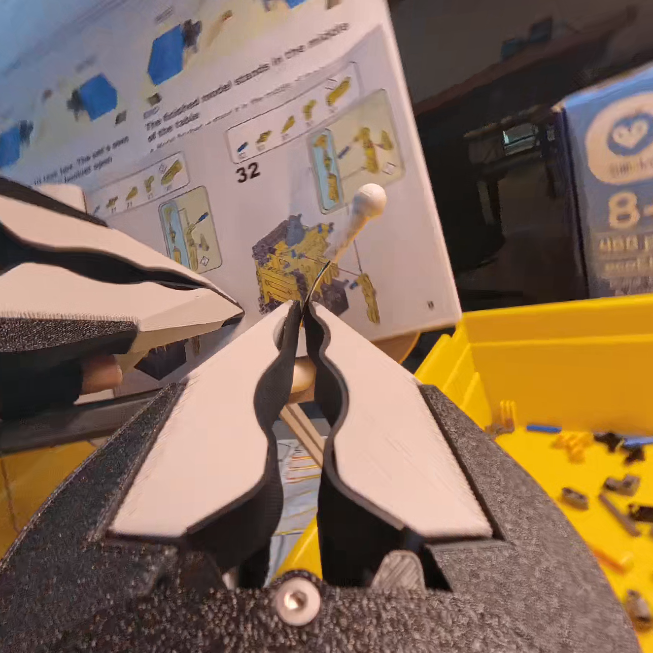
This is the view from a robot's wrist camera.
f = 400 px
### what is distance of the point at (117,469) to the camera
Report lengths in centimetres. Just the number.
7.0

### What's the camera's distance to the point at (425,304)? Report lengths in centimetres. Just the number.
15.7

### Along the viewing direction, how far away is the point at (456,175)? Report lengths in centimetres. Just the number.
196.3

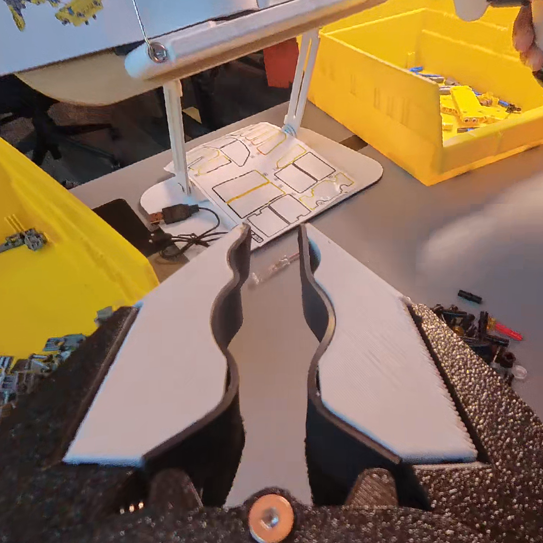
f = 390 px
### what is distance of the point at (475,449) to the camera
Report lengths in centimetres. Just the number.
6.4

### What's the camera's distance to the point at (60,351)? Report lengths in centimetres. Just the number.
28.5

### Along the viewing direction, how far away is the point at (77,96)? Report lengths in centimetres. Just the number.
23.8

